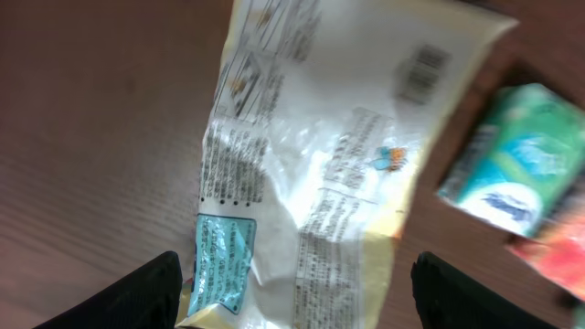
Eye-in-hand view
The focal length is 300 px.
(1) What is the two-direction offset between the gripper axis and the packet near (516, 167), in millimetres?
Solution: Right: 118 millimetres; up: 3 millimetres.
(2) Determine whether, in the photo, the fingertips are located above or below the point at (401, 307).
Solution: Above.
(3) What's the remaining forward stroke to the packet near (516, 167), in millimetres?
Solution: 68 millimetres.
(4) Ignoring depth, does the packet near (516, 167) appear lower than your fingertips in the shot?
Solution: No.
